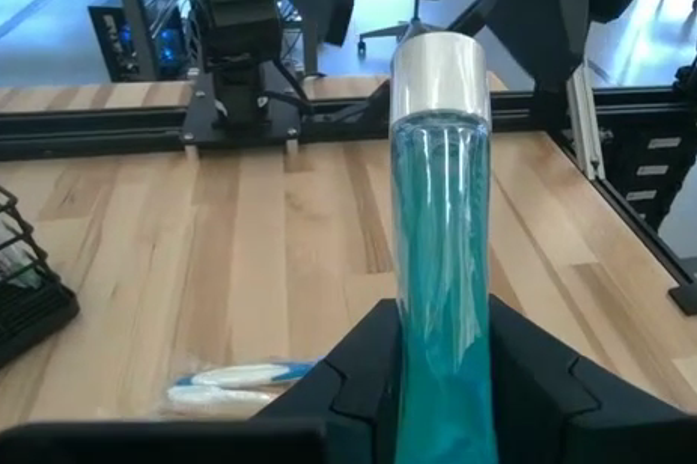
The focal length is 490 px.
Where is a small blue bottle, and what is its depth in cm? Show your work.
Position in the image: (441, 95)
Edge pixels: (398, 261), (487, 260)
Size in the image = √((487 − 398)² + (261 − 260)²) = 89 px
Real size ≈ 1.7 cm
Distance from the camera = focal length × real size / size in the image = 490 × 1.7 / 89 = 9.4 cm
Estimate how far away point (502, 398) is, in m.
0.079
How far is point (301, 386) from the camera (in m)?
0.065
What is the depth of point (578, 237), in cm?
44.7
